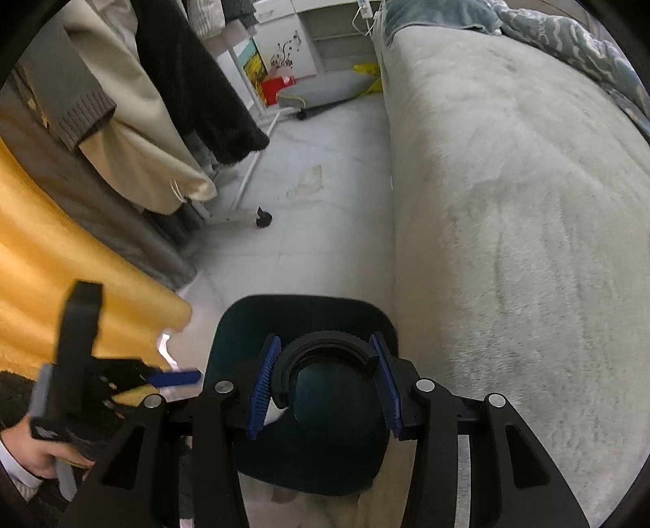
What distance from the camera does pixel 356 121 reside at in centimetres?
89.7

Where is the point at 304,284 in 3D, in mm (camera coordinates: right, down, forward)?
(-49, 26, 611)

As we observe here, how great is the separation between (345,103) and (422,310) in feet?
3.88

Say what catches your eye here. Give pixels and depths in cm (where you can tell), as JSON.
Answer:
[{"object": "yellow blanket", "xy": [61, 276]}, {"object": "stain", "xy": [309, 179], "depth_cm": 78.5}, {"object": "white wheeled rack leg", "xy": [247, 215], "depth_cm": 70.2}, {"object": "grey plush-covered bed", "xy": [508, 223], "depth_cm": 10.7}]

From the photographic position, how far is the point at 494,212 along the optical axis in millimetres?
115

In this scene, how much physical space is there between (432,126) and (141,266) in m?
0.70

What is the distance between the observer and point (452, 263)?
13.0 centimetres

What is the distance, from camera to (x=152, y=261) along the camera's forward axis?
56.8 centimetres

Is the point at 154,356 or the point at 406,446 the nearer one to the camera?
the point at 406,446

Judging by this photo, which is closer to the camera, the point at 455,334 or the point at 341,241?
the point at 455,334

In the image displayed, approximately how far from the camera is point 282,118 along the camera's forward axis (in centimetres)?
104.7

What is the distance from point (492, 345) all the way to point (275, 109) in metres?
1.39

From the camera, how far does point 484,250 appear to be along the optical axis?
112mm

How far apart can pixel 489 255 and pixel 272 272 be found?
58.4 cm

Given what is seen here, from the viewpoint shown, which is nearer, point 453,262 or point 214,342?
point 453,262

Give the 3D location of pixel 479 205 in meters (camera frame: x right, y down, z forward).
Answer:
(0.093, -0.041, 0.125)

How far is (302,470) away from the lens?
0.23 meters

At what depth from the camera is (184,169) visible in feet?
1.22
